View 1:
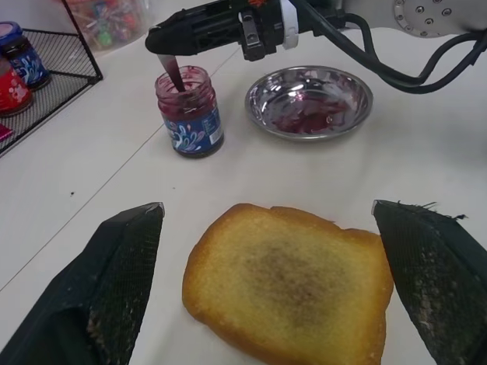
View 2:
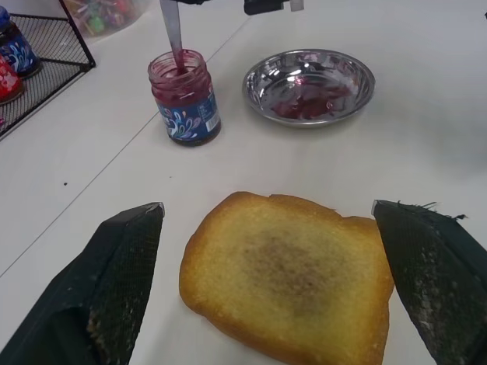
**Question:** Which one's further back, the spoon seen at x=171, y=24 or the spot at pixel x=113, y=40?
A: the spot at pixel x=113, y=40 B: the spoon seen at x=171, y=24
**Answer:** A

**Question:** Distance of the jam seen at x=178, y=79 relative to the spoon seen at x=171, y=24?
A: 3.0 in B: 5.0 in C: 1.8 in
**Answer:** C

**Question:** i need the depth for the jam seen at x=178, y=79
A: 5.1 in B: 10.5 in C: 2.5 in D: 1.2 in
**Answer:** B

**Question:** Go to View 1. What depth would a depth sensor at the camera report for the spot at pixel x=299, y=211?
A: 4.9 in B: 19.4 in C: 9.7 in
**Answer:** C

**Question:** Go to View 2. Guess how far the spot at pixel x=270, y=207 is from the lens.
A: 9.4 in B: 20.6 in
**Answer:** A

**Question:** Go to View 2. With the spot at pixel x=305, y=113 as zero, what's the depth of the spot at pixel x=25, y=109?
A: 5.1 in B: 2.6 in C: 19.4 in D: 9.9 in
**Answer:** B

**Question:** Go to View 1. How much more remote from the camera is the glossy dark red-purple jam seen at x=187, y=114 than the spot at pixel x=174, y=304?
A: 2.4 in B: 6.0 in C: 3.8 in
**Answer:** A

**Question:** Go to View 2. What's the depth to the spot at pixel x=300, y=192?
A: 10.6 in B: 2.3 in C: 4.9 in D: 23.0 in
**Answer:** A

